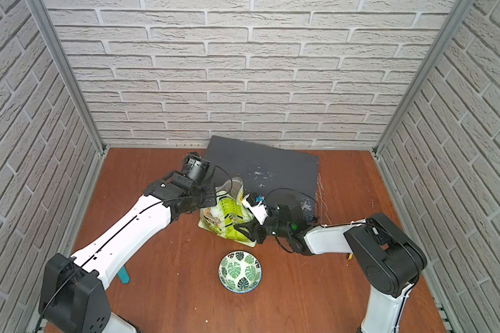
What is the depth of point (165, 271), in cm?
89.8
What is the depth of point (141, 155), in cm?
121.3
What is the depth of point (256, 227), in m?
0.843
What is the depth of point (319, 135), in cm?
122.9
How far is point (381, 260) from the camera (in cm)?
51.1
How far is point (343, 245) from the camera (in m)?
0.609
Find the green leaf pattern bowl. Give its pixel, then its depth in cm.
(240, 272), 89.0 cm
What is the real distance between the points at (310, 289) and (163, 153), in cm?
75.1
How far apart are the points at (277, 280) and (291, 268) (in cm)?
6.4
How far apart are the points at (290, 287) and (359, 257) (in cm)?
38.2
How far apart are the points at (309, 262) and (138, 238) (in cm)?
60.9
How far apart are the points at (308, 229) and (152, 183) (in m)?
0.417
